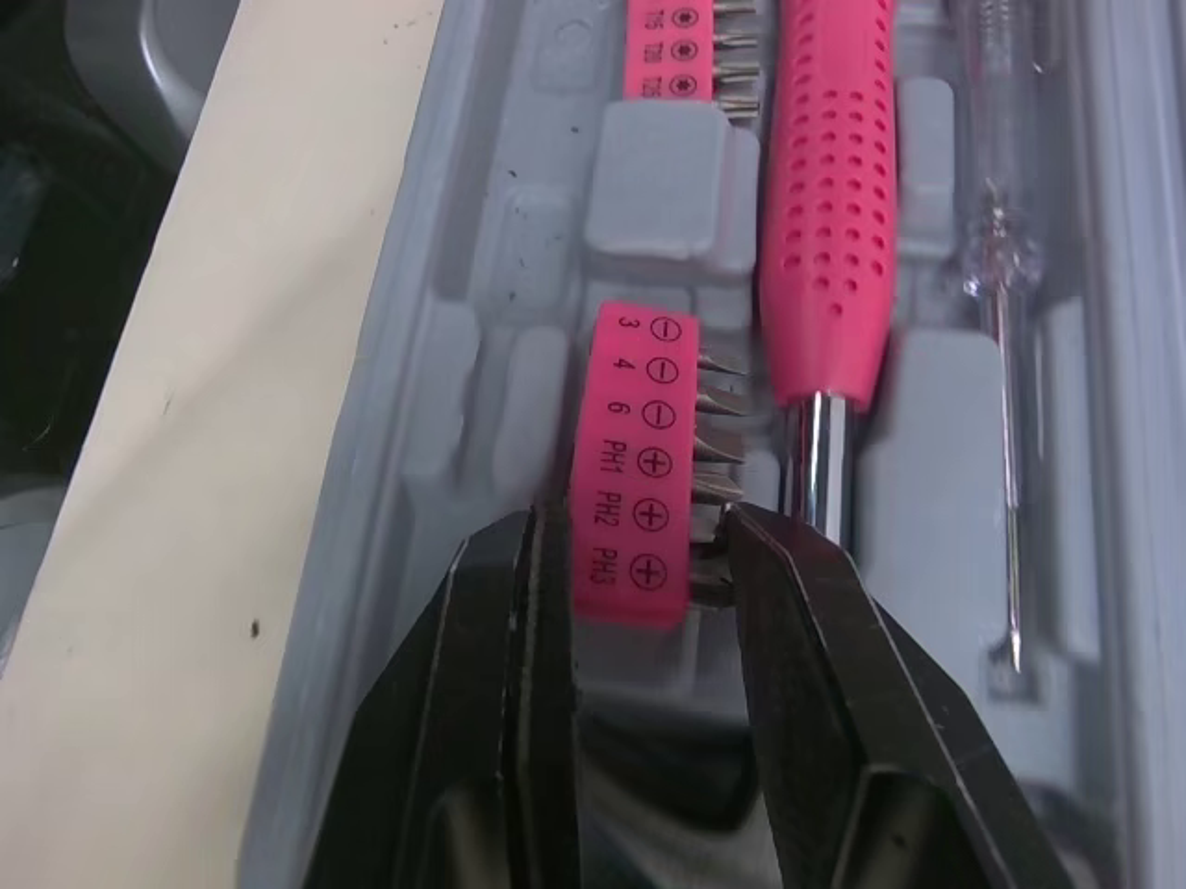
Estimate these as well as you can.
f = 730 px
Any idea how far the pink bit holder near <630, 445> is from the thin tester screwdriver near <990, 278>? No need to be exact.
3 inches
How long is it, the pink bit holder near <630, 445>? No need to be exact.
2 inches
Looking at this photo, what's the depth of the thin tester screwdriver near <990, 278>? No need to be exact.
5 inches
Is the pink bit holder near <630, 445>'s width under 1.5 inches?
yes
